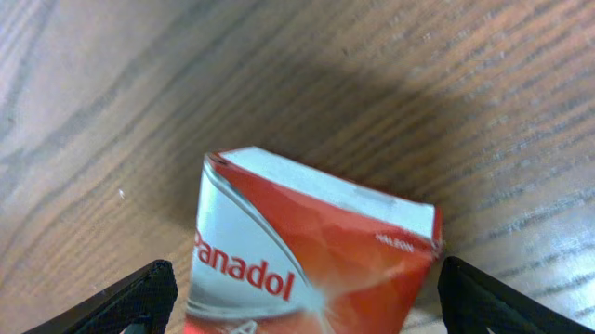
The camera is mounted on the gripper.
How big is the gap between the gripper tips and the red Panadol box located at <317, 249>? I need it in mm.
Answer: 19 mm.
